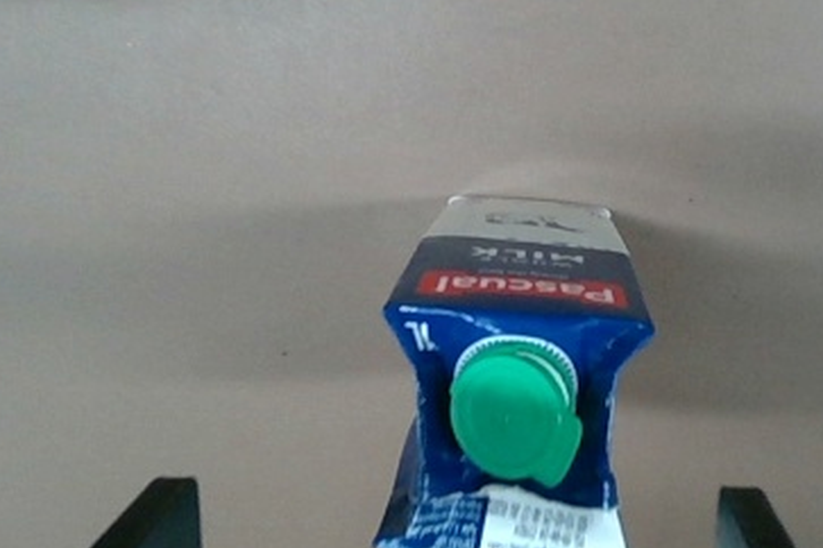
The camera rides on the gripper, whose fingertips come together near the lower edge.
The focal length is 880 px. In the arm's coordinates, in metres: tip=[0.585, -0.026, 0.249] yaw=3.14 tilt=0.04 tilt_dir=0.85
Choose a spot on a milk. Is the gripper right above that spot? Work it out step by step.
Milk: pixel (522, 388)
Going straight down, the gripper lands at: (476, 438)
Error right in the image ≈ 0.011 m
Error up in the image ≈ 0.012 m
Image right, in the arm's axes = (cos(yaw), sin(yaw)) = (cos(3.14), sin(3.14)) = (-1.000, 0.002)
Image up, in the arm's axes = (-sin(yaw), cos(yaw)) = (-0.002, -1.000)
Move = error right × image right + error up × image up = 0.011 × (-1.000, 0.002) + 0.012 × (-0.002, -1.000) = (-0.011, -0.012) m
New position = tip + move = (0.585, -0.026) + (-0.011, -0.012) = (0.574, -0.038) m
Length of the move = √((-0.011)² + (-0.012)²) = 0.016 m
Lined up (within 0.02 m)? 0.016 < 0.02, so yes
